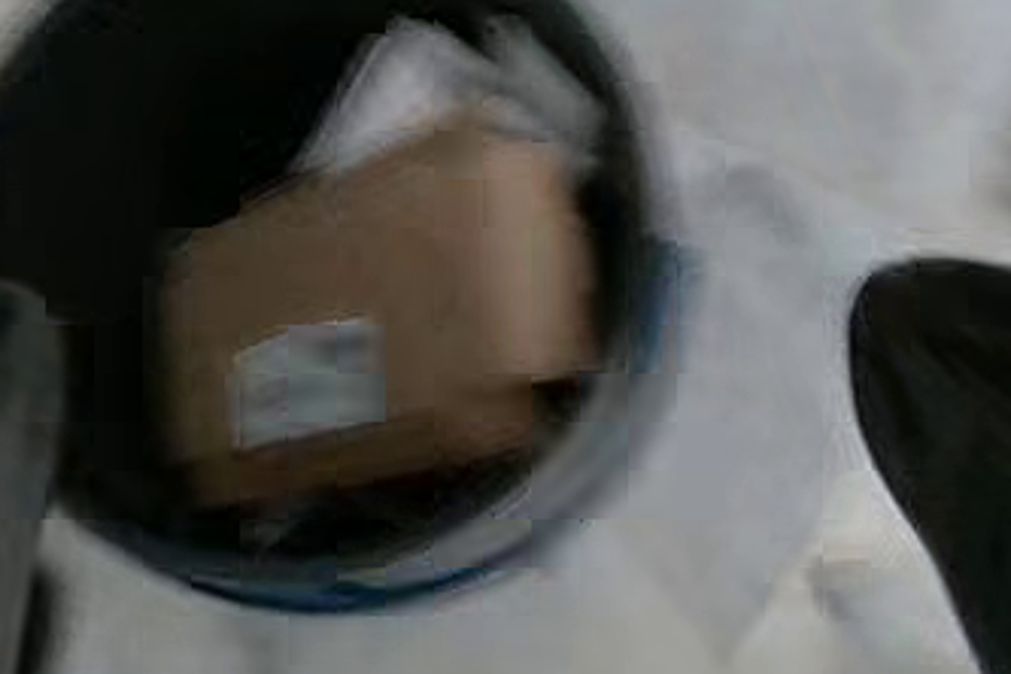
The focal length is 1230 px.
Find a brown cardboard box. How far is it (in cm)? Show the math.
Position in the image: (368, 329)
Edges: (339, 176), (412, 471)
Apparent span = sqrt((412 - 339)**2 + (471 - 176)**2) = 304 px
Real span ~ 15.4 cm
Depth = focal length * real span / apparent span = 1230 * 15.4 / 304 = 62.3 cm
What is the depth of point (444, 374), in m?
0.544
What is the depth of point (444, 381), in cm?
54.4
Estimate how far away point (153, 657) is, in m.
0.712
